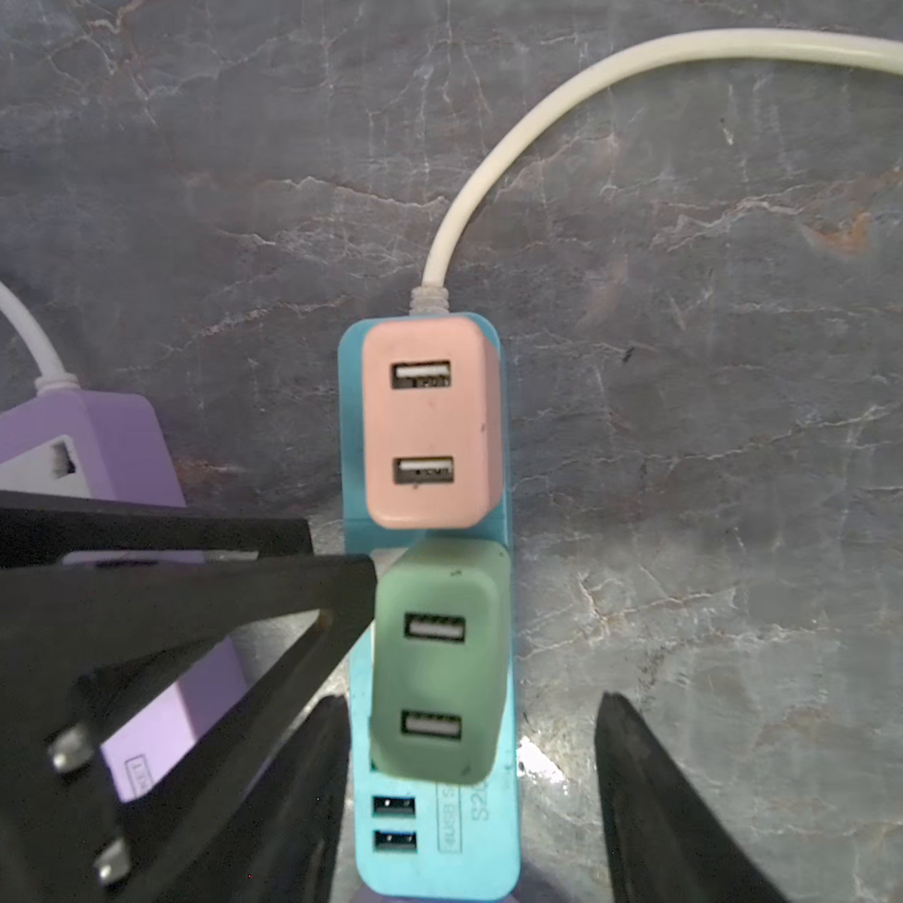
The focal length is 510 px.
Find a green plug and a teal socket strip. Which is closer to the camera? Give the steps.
Green plug: at (445, 594), depth ≈ 10.2 cm
Teal socket strip: at (440, 844), depth ≈ 14.6 cm
Comparison: 10.2 < 14.6
Answer: green plug
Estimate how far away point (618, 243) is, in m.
0.17
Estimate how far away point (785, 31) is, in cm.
16.2
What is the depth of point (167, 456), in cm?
18.8
